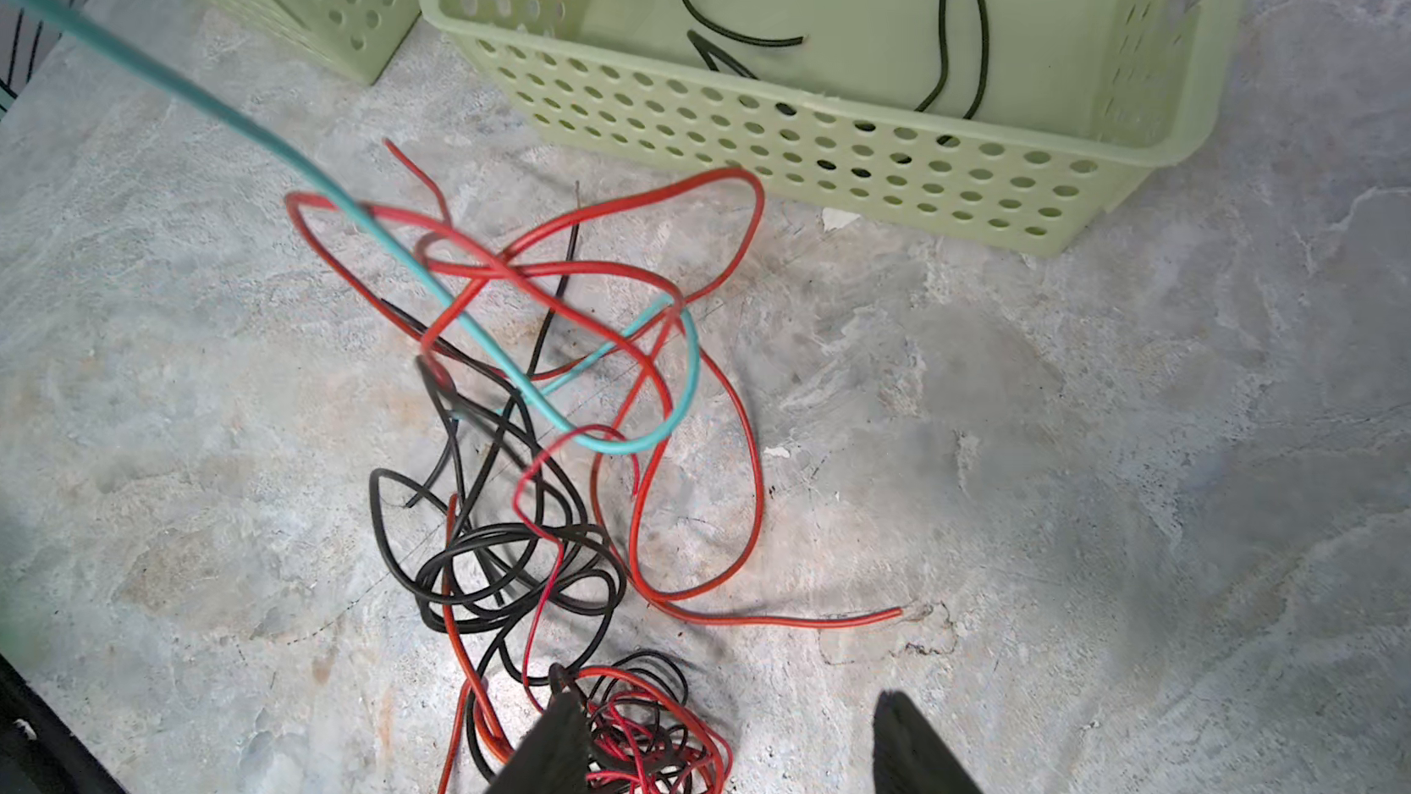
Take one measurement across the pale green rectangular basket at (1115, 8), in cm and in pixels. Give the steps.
True span ≈ 28.6 cm
Edges: (491, 77), (1225, 77)
Span in the image = 1225 - 491 = 734 px
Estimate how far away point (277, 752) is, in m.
0.265
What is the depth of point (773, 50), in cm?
30.4
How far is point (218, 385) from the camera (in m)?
0.313
